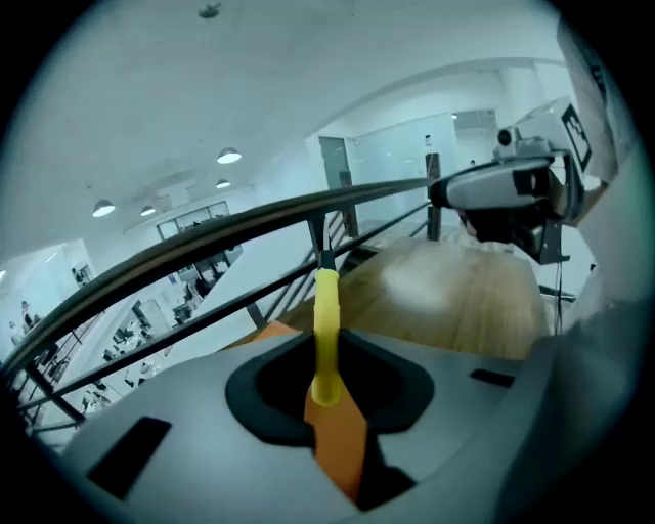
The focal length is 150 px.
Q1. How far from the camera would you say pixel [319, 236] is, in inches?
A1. 19.9in from the camera.

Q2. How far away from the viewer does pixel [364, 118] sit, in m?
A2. Looks like 3.092m.

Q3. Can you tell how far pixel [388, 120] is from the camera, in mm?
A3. 2818mm or so.

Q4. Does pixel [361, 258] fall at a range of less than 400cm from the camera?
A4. yes

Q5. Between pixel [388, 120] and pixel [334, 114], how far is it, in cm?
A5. 194.2cm

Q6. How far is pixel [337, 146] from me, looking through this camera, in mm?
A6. About 3353mm from the camera.

